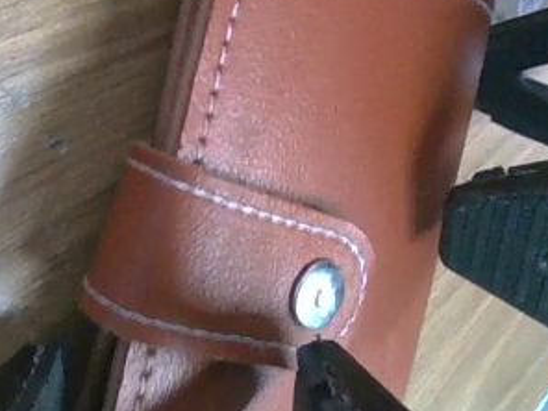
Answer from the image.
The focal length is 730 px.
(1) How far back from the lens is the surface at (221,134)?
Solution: roughly 0.09 m
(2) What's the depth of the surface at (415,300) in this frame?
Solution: roughly 0.13 m
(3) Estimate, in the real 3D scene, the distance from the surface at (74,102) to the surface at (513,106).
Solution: roughly 0.11 m
